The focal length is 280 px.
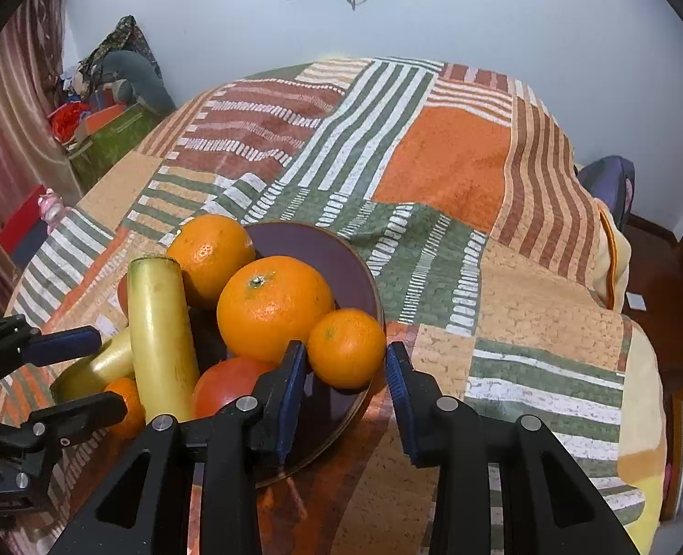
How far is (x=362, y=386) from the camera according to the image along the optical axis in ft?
0.406

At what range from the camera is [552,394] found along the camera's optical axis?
0.379ft

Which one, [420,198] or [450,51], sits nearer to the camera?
[420,198]

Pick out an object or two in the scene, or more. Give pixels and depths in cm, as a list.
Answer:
- dark purple plate [325,248]: 18.8 cm
- blanket [444,161]: 23.9 cm

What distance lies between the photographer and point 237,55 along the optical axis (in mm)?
888

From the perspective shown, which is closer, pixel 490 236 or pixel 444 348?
pixel 444 348

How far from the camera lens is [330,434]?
0.370 ft

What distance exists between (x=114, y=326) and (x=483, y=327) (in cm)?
26.7

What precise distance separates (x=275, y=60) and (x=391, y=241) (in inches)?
45.15

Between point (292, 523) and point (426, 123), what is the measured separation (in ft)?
1.179

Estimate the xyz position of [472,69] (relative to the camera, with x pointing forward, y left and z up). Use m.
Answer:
(0.342, -0.218, 0.348)

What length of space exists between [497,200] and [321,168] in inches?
6.73

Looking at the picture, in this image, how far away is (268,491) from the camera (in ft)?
0.332

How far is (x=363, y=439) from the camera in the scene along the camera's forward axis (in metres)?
0.119

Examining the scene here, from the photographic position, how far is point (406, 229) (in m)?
0.217

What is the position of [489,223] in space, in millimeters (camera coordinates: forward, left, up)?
(215, -126, 46)

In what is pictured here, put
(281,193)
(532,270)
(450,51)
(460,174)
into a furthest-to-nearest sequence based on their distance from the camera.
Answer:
(450,51) > (281,193) > (460,174) > (532,270)

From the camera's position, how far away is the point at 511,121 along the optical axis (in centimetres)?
26.8
